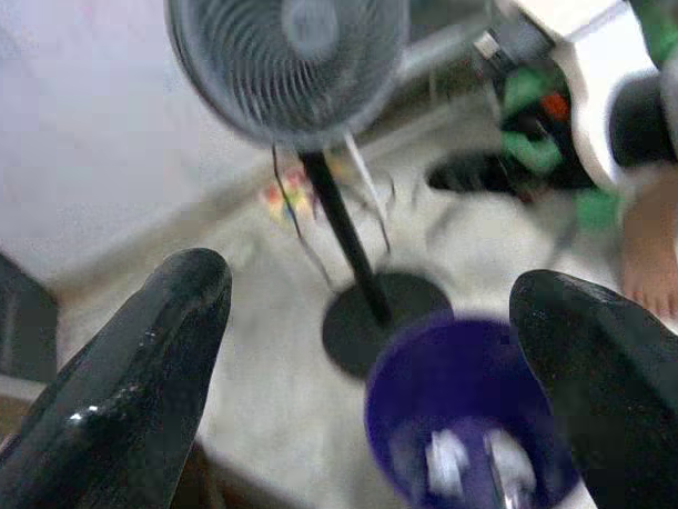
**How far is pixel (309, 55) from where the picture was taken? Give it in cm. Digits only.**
46.4

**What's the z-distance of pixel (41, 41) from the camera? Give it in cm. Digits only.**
97.5

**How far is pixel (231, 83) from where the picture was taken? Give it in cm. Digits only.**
44.6

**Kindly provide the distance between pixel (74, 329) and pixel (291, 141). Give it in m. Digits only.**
1.036

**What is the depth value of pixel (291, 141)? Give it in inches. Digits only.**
19.5

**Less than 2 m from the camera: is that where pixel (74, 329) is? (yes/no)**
yes

